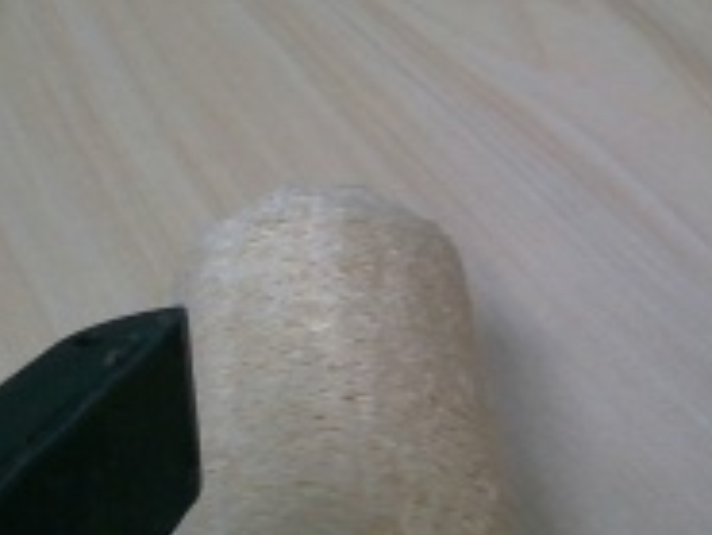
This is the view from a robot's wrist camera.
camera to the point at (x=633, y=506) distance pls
Approximately 14.5 centimeters.

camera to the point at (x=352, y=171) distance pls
Approximately 20.3 centimeters.

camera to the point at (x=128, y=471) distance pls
Approximately 7.7 centimeters.

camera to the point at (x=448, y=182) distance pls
Approximately 19.5 centimeters.

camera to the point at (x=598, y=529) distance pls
Approximately 14.4 centimeters.

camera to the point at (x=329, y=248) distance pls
Approximately 13.1 centimeters.

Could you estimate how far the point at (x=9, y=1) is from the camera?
The camera is 26.6 centimeters from the point at (x=9, y=1).

